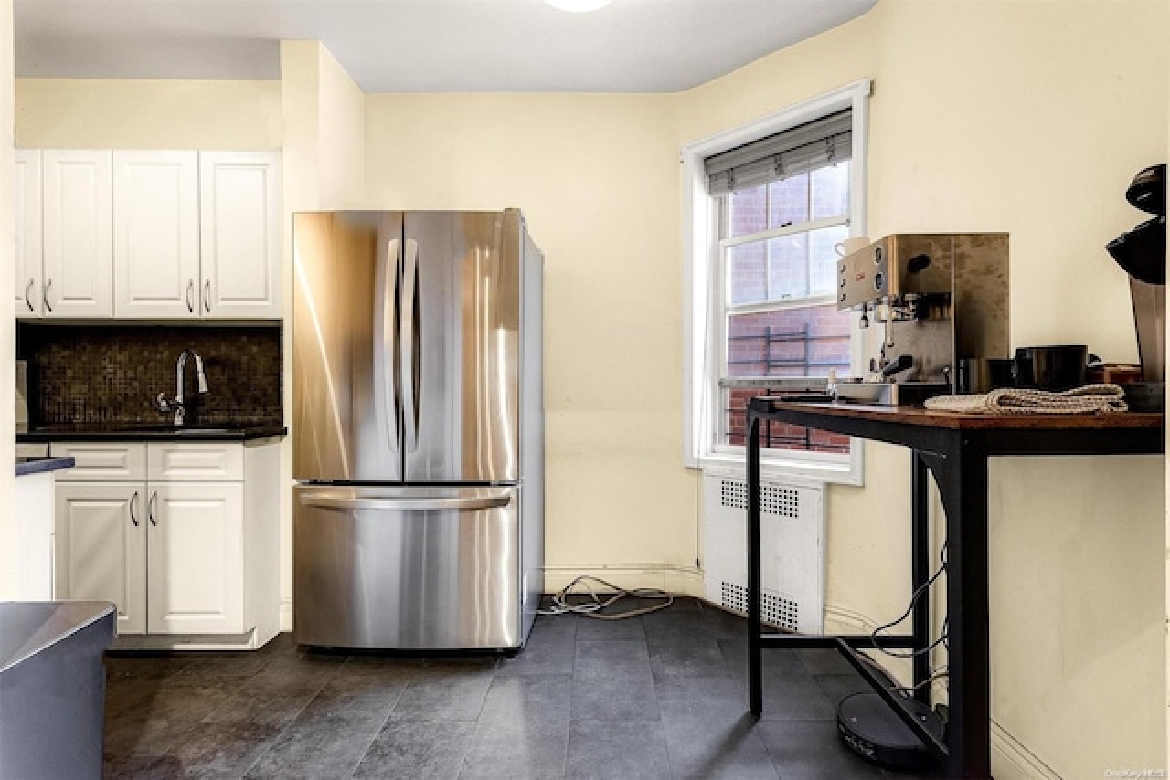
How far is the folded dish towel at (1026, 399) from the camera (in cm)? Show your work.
Opposite edges: (923, 405), (1125, 397)
True size ≈ 34.1 cm
Apparent size = √((1125 - 923)² + (405 - 397)²) = 202 px
Focal length ≈ 670 px
Depth = focal length · true size / apparent size = 670 · 34.1 / 202 = 113.1 cm
